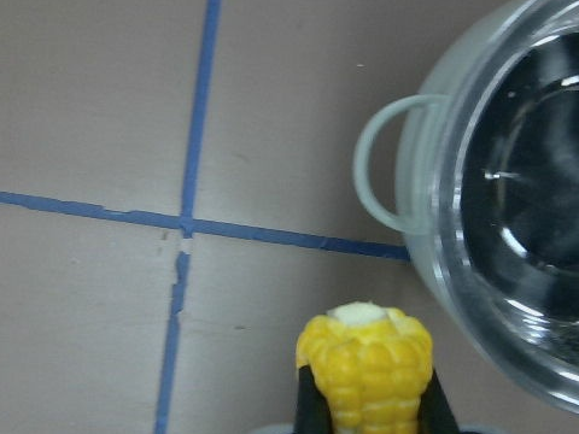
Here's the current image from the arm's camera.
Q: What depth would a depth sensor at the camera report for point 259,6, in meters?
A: Maybe 0.396 metres.
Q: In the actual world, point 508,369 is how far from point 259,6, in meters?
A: Estimated: 0.287 metres.
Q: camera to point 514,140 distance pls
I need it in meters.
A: 0.360 metres from the camera.
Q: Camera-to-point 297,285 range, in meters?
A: About 0.425 metres from the camera.
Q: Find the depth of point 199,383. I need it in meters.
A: It's roughly 0.443 metres from the lens.
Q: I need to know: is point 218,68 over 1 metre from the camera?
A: No.
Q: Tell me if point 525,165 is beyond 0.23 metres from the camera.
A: Yes.
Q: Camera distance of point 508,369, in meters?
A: Approximately 0.284 metres.
